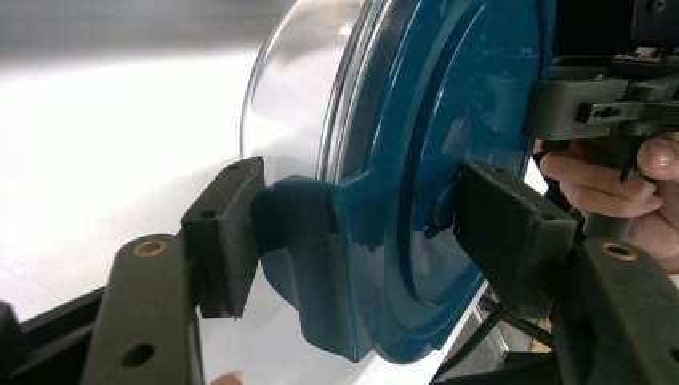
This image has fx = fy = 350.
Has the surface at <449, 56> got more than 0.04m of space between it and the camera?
Yes.
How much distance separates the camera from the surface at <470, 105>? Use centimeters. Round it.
11cm.
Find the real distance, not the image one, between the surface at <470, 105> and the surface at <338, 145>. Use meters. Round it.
0.05m.
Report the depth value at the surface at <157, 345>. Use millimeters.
50mm.
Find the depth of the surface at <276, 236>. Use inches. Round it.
4in.
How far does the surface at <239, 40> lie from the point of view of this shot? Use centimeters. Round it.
22cm.
